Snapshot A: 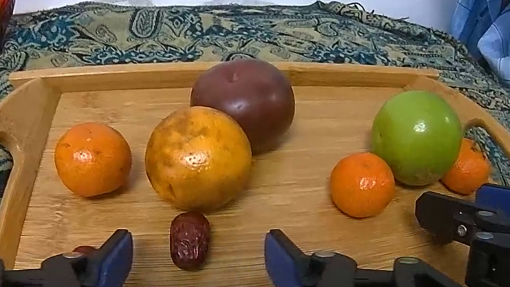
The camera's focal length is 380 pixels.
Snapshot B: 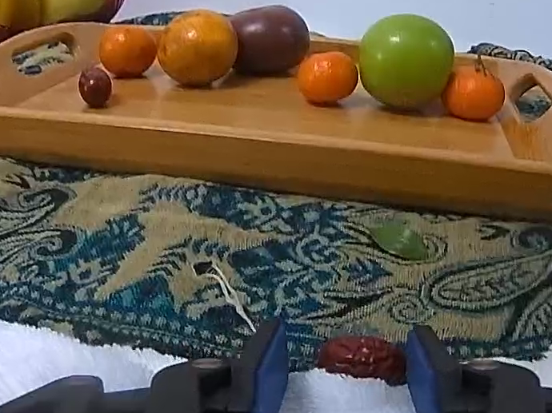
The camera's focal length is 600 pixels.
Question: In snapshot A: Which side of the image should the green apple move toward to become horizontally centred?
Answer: Left.

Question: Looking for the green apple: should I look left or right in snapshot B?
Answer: Right.

